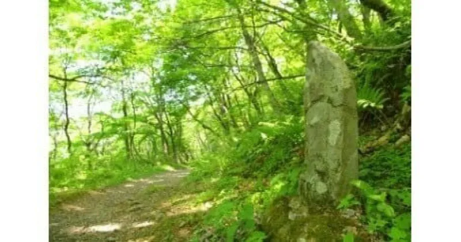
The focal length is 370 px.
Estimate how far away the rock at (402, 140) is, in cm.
418.0
